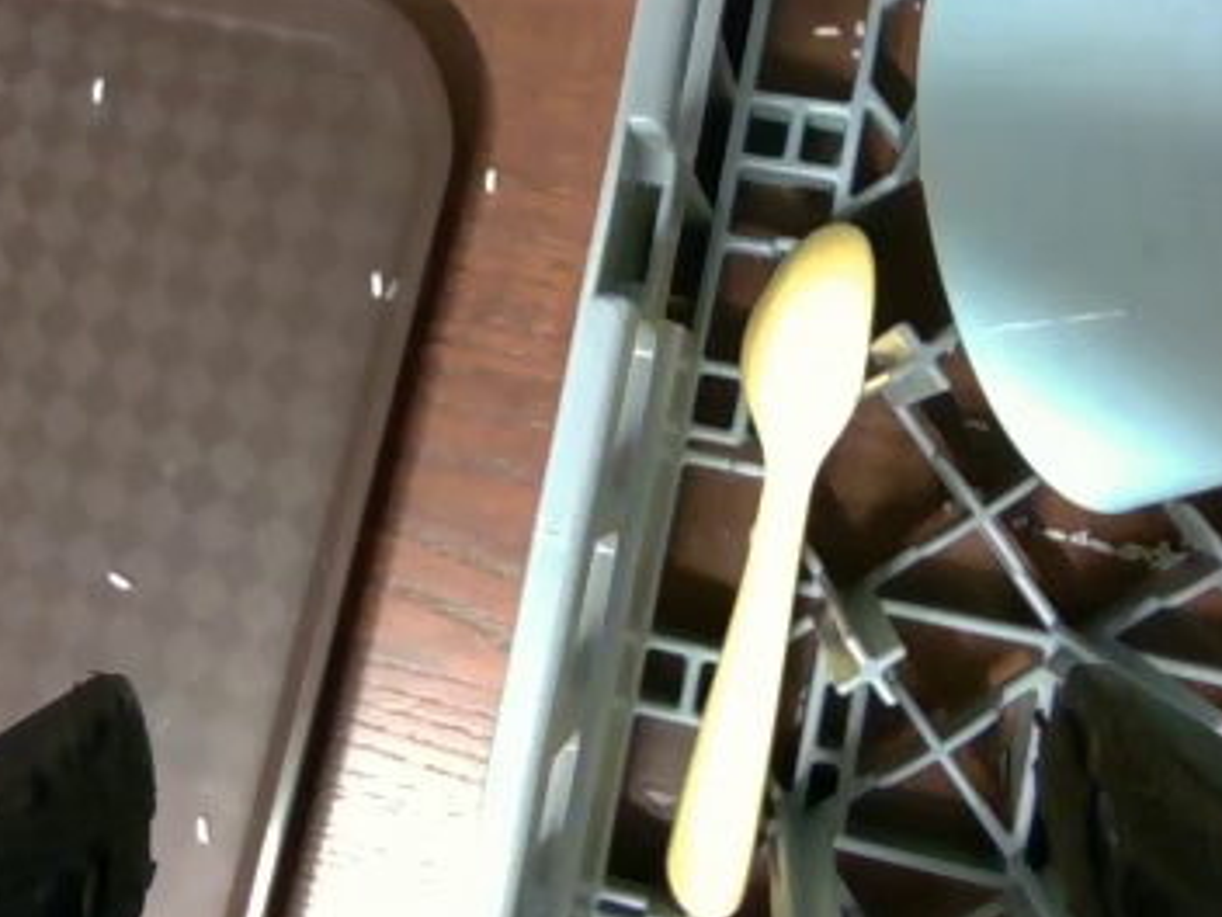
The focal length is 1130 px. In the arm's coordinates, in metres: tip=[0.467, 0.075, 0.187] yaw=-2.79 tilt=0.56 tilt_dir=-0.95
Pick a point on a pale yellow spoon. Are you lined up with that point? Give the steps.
Pale yellow spoon: at (758, 571)
Spot straight below the gripper: (703, 583)
Offset right in the picture ≈ 0.014 m
Offset up in the picture ≈ 0.006 m
Picture right, in the arm's axes = (cos(yaw), sin(yaw)) = (cos(-2.79), sin(-2.79)) = (-0.939, -0.344)
Picture up, in the arm's axes = (-sin(yaw), cos(yaw)) = (0.344, -0.939)
Move = offset right × picture right + offset up × picture up = 0.014 × (-0.939, -0.344) + 0.006 × (0.344, -0.939) = (-0.011, -0.010) m
Goal = tip + move = (0.467, 0.075) + (-0.011, -0.010) = (0.456, 0.065) m
Distance to move = √((-0.011)² + (-0.010)²) = 0.015 m
Lined up (within 0.02 m)? 0.015 < 0.02, so yes
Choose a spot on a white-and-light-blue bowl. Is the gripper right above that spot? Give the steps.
White-and-light-blue bowl: at (1178, 151)
Spot straight below the gripper: (703, 583)
Offset right in the picture ≈ 0.075 m
Offset up in the picture ≈ 0.071 m
Picture right, in the arm's axes = (cos(yaw), sin(yaw)) = (cos(-2.79), sin(-2.79)) = (-0.939, -0.344)
Picture up, in the arm's axes = (-sin(yaw), cos(yaw)) = (0.344, -0.939)
Move = offset right × picture right + offset up × picture up = 0.075 × (-0.939, -0.344) + 0.071 × (0.344, -0.939) = (-0.046, -0.092) m
Goal = tip + move = (0.467, 0.075) + (-0.046, -0.092) = (0.421, -0.017) m
Distance to move = √((-0.046)² + (-0.092)²) = 0.103 m
Lined up (within 0.02 m)? 0.103 ≥ 0.02, so no
